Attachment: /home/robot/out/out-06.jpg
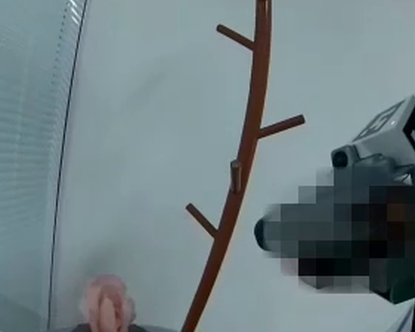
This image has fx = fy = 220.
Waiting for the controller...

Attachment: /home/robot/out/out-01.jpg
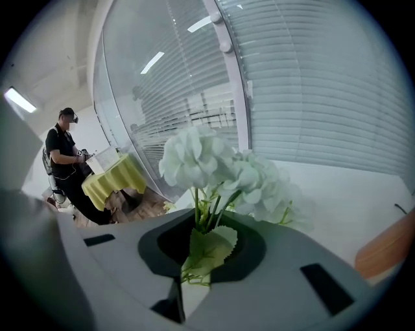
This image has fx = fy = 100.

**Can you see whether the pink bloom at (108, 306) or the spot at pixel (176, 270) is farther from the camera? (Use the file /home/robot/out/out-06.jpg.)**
spot at pixel (176, 270)

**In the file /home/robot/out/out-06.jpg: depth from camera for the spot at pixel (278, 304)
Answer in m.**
0.735

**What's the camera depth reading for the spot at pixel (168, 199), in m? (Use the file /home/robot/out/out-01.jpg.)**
1.297

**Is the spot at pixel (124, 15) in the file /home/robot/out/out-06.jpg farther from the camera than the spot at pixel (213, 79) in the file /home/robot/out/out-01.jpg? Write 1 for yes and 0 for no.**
1

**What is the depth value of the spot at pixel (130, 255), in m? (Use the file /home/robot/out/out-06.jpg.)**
0.624

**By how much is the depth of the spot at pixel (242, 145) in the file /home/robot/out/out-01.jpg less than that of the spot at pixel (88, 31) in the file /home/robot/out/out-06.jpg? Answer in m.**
0.279

